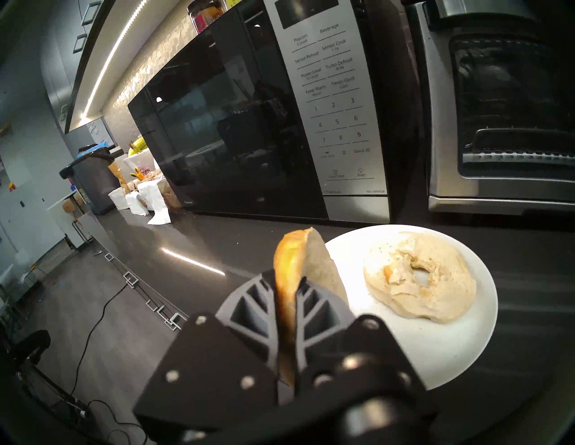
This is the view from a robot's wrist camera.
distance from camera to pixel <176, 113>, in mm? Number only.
360
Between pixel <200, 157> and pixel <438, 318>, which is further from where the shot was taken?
pixel <200, 157>
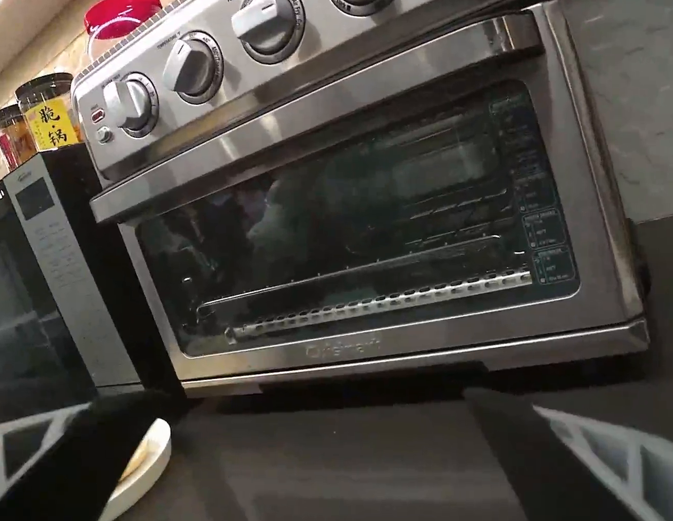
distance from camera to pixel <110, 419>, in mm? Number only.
91
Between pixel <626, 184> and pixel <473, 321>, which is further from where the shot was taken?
pixel <626, 184>
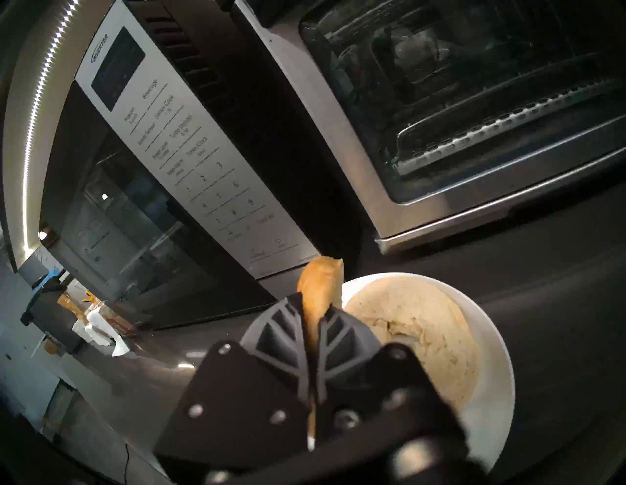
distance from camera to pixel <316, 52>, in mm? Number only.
121
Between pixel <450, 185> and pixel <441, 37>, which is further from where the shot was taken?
pixel <450, 185>
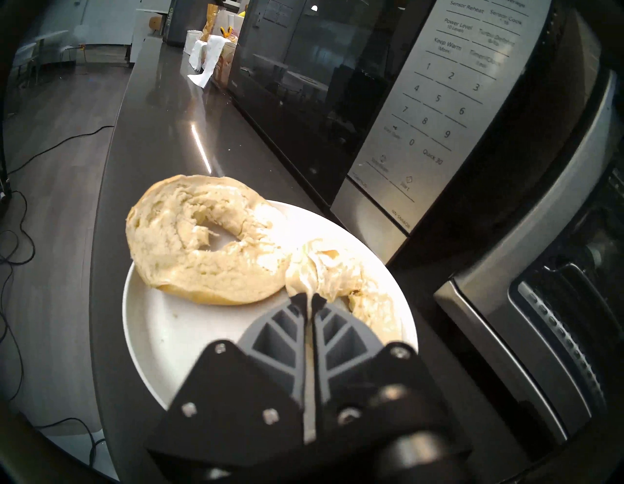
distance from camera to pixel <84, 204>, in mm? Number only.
1169
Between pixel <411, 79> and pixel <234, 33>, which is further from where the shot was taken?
pixel <234, 33>
